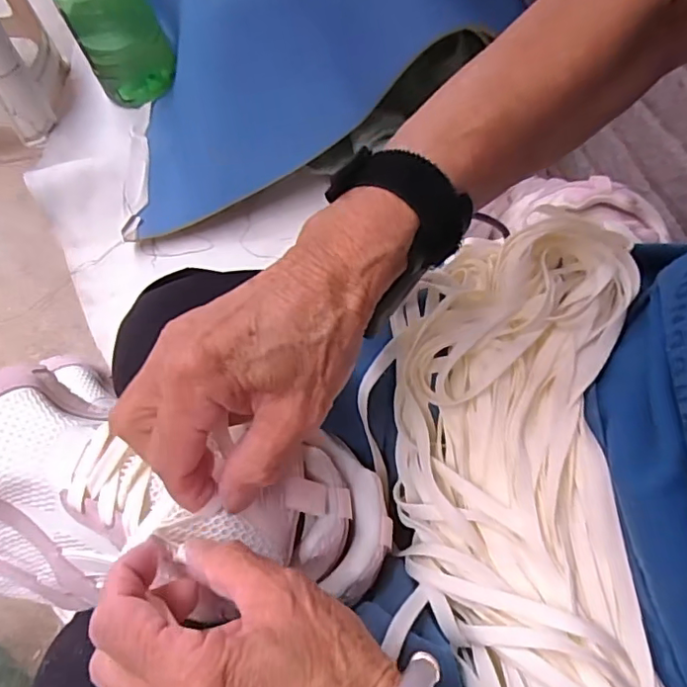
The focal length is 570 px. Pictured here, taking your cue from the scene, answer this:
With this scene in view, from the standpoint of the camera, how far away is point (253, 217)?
0.949 m

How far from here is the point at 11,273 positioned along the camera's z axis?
92.6 centimetres

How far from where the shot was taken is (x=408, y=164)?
0.779 ft

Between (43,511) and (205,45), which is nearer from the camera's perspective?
(43,511)

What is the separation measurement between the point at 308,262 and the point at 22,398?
0.170 meters

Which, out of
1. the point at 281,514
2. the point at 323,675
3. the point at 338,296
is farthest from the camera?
the point at 281,514

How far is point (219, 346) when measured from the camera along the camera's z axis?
21.1 centimetres

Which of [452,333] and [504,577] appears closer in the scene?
[504,577]

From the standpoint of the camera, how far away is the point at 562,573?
0.274 m

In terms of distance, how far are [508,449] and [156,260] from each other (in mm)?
753

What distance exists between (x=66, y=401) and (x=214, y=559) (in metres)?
0.146

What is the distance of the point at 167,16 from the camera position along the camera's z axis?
116.6cm

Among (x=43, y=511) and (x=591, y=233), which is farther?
(x=591, y=233)

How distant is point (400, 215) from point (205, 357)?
3.73 inches

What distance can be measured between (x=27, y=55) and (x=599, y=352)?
4.812ft

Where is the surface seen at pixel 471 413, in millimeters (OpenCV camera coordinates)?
(68, 38, 316)

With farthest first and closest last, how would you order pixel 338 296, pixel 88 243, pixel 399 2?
pixel 399 2 → pixel 88 243 → pixel 338 296

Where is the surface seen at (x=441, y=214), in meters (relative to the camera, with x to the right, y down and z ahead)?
(0.040, -0.054, 0.243)

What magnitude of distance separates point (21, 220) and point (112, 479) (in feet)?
2.946

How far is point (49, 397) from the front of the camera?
0.965 feet

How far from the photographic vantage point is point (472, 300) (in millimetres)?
334

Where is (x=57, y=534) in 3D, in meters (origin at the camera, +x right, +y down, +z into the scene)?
(-0.144, 0.096, 0.274)

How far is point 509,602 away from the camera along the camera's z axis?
0.270 metres
